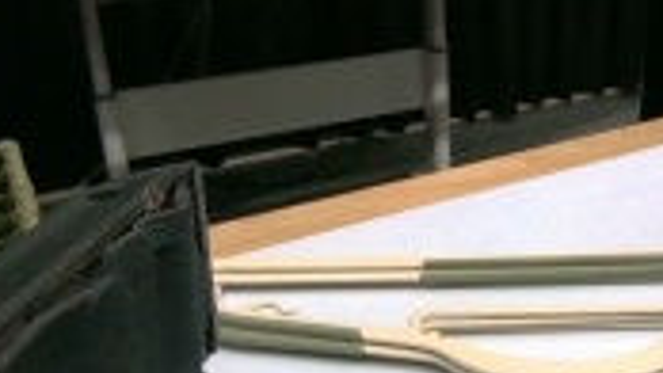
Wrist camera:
pixel <192, 58>-to-pixel <558, 58> depth gap (metres) = 0.54
pixel <36, 74> z distance from camera (metres) = 2.25
larger camera distance pixel <177, 119> or pixel <47, 123> = pixel <47, 123>
less depth (pixel <619, 58> vs pixel <382, 344>) = pixel <382, 344>
d(pixel <619, 58>, pixel <47, 123>) (metres) = 1.83
